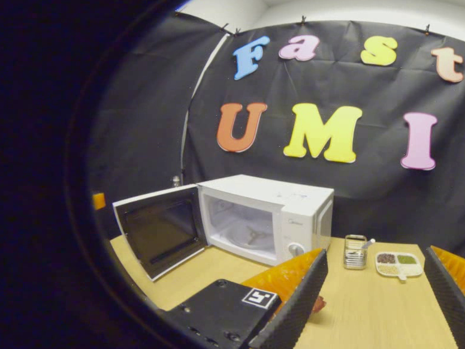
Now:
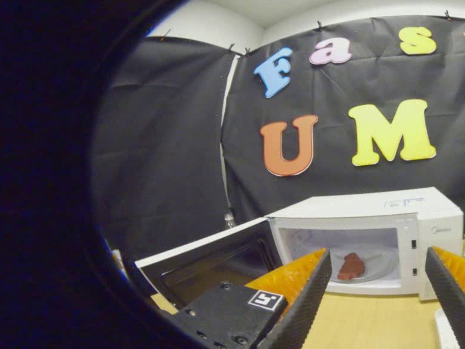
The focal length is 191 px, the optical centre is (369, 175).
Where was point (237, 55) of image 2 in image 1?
[227, 34]
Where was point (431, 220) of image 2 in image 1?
[289, 213]
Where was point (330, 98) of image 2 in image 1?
[283, 91]
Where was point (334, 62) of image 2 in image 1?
[297, 58]
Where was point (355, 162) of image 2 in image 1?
[285, 152]
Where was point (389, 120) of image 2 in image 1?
[324, 121]
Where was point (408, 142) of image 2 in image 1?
[334, 144]
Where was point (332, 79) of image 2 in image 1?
[290, 74]
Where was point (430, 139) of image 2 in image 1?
[354, 146]
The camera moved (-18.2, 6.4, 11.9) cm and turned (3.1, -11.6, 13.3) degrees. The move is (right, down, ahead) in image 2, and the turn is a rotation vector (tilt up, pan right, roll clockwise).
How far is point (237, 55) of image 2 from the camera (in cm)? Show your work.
Match in image 1: (227, 34)
Lens distortion: too large to triangulate
Depth by eye ≈ 80.5 cm
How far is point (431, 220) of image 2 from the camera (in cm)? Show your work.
Match in image 1: (289, 213)
Lens distortion: too large to triangulate
Depth by eye ≈ 31.5 cm
